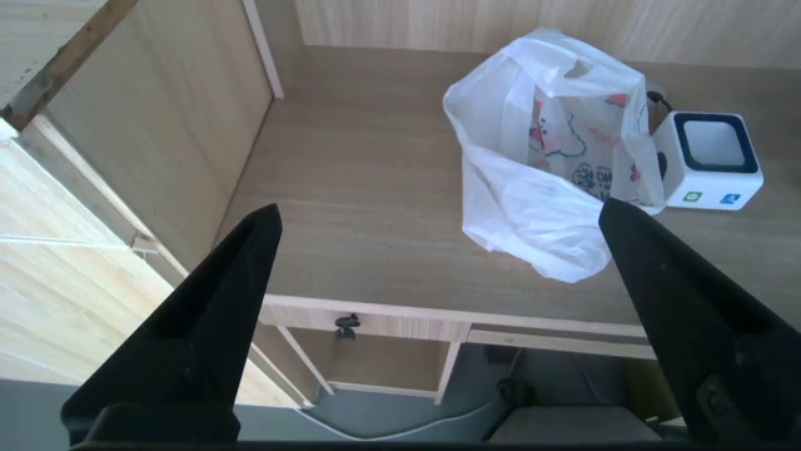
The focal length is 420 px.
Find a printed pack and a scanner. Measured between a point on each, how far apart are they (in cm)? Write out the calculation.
Printed pack: pixel (570, 132), depth ~ 57.9 cm
Scanner: pixel (711, 158), depth ~ 48.5 cm
Offset in the image plane ~ 13.9 cm
Depth offset = 57.9 - 48.5 = 9.4 cm
Straight-line distance = sqrt(offset in the image plane**2 + depth offset**2) = sqrt(13.9**2 + 9.4**2) = 16.8 cm
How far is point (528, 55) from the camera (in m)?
0.523
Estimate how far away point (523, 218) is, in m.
0.426
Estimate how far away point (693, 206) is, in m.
0.506
